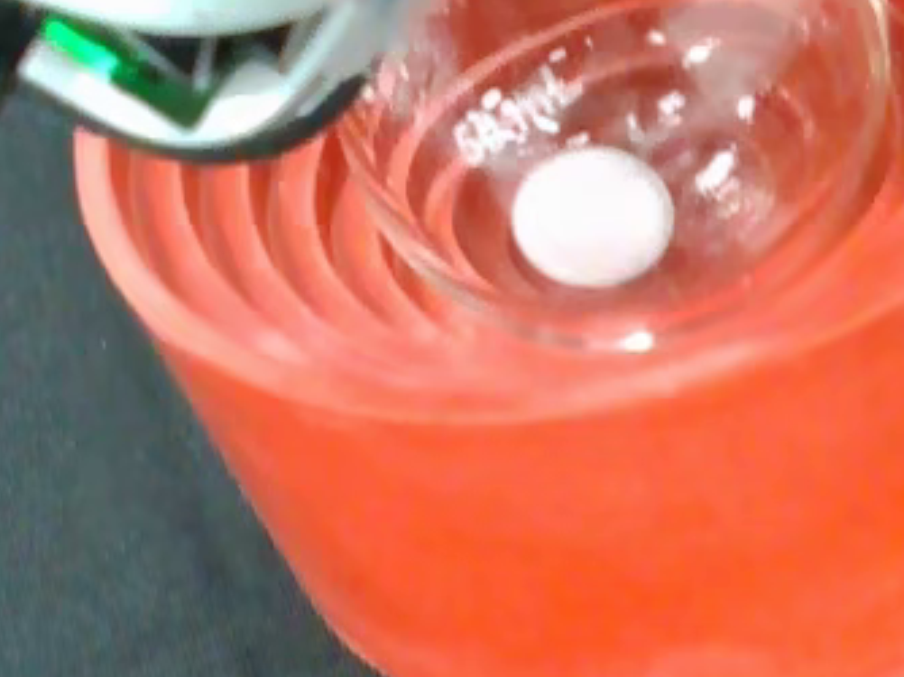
Q1. If we cropped this photo down to only its left half, would the flask still be in it?
A1. No.

Q2. Were the photo reflected across its horizontal midline, where would the flask end up, left or right?
A2. Right.

